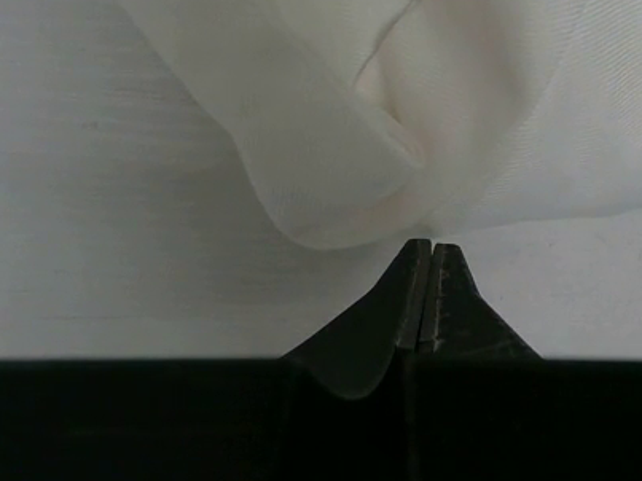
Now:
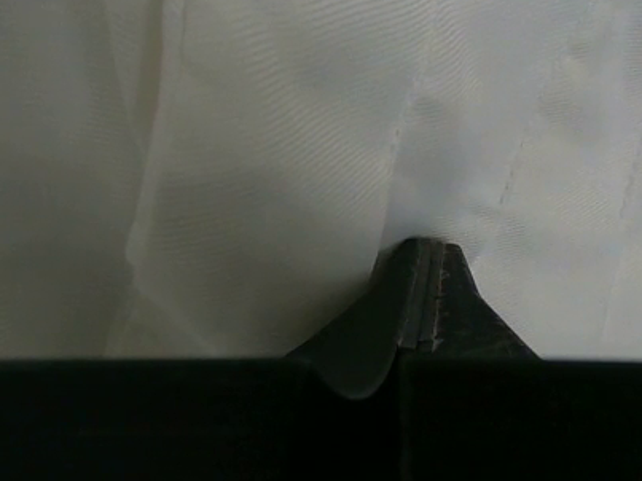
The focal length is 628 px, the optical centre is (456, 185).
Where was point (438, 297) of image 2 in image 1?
on the gripper
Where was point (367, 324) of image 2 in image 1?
on the gripper
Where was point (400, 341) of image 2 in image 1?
on the gripper
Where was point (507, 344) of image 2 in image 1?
on the gripper
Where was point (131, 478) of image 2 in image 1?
on the gripper
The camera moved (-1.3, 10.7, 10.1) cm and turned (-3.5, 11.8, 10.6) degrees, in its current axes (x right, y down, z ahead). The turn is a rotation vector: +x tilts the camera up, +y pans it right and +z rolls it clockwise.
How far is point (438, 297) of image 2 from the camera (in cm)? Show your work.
In image 1: it moves with the camera, so can't triangulate
Depth ≈ 10.6 cm
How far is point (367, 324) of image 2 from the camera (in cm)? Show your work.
In image 1: it moves with the camera, so can't triangulate
Depth ≈ 9.3 cm
